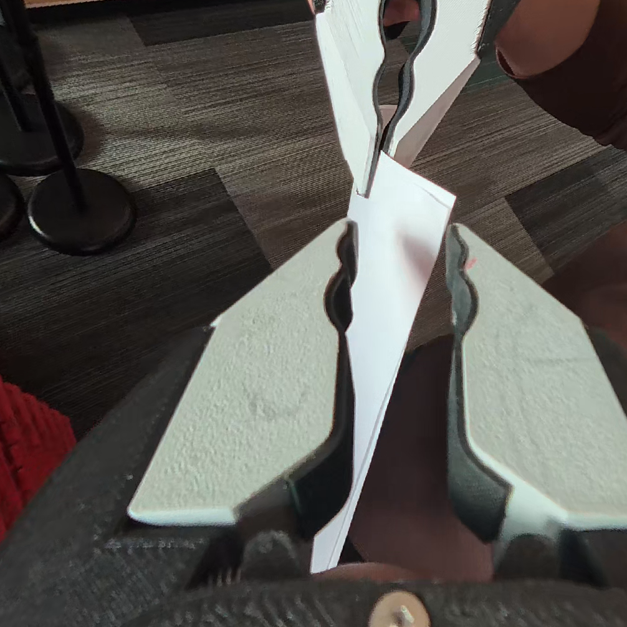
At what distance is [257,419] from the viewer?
3.17 inches

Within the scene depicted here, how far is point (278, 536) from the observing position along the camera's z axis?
65 millimetres

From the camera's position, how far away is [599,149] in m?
1.969

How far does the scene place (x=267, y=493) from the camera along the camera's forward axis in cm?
7.0

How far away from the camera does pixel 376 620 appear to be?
5.3 centimetres

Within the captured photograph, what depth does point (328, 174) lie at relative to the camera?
5.381ft

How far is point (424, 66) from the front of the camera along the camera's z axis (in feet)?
0.557

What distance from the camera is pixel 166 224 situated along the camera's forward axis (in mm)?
1479

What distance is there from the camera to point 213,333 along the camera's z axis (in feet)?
0.322
